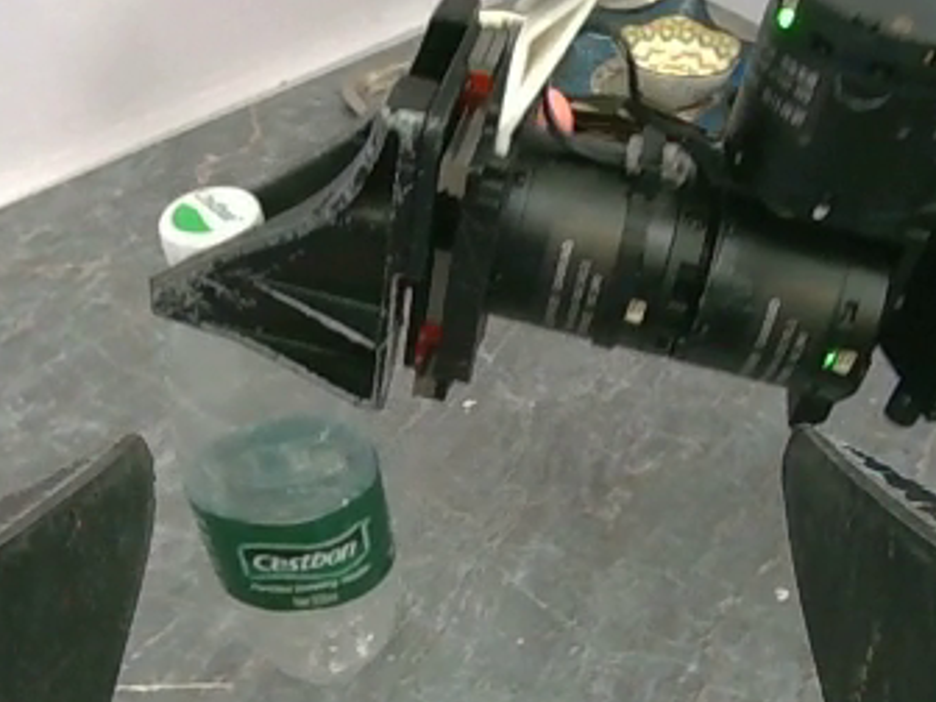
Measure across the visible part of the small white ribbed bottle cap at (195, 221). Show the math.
Actual size ≈ 3.1 cm
Opposite edges: (162, 237), (254, 196)
Apparent size = √((254 - 162)² + (237 - 196)²) = 101 px
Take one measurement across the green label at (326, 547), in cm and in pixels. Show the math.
Actual size ≈ 6.8 cm
Opposite edges: (213, 562), (390, 540)
Apparent size = √((390 - 213)² + (562 - 540)²) = 178 px
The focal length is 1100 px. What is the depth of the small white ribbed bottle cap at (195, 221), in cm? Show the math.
Depth = focal length · actual size / apparent size = 1100 · 3.1 / 101 = 33.8 cm
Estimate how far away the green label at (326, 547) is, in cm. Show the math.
Depth = focal length · actual size / apparent size = 1100 · 6.8 / 178 = 42.0 cm
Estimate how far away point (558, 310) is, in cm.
30.1
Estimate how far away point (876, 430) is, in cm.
63.5
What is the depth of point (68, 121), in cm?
79.9
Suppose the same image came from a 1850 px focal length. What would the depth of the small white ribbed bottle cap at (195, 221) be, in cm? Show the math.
Depth = focal length · actual size / apparent size = 1850 · 3.1 / 101 = 56.8 cm
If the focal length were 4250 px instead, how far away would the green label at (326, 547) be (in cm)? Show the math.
Depth = focal length · actual size / apparent size = 4250 · 6.8 / 178 = 162.4 cm
